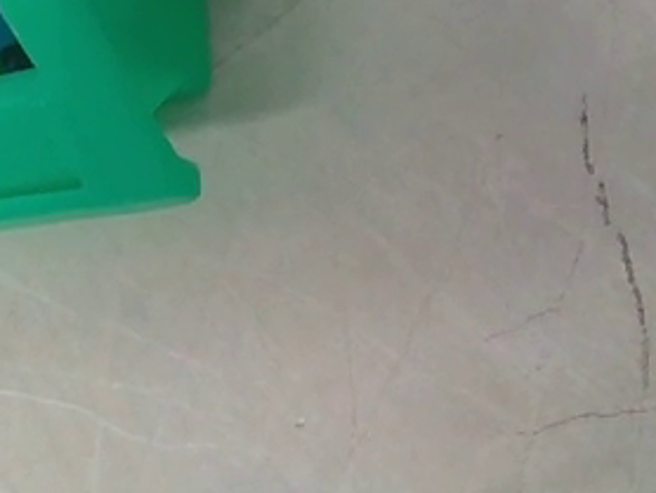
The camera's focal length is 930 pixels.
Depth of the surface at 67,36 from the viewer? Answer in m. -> 0.128
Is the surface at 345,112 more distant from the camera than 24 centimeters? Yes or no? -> No.
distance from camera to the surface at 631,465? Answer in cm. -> 14.4
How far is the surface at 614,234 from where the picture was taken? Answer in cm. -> 14.6
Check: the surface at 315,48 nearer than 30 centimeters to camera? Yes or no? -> Yes.
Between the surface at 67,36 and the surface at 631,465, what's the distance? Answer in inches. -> 4.1
